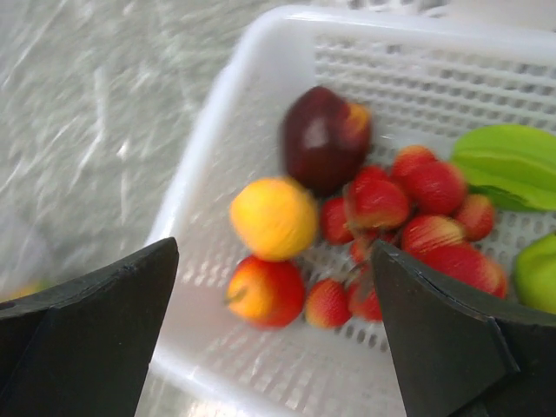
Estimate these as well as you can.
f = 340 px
**A tight bounding box around the red-yellow fruit at 427,232 must grow to also include the green apple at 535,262. Which side edge has to be pushed outward, the left or right one?
A: left B: right**
B

**Which side of the green apple would you tap to send it toward the middle of the picture, left or right?
A: right B: left**
A

**To set a cup down right next to the red fruit at 475,213, which side of the image should it go on, left or right?
A: left B: right**
B

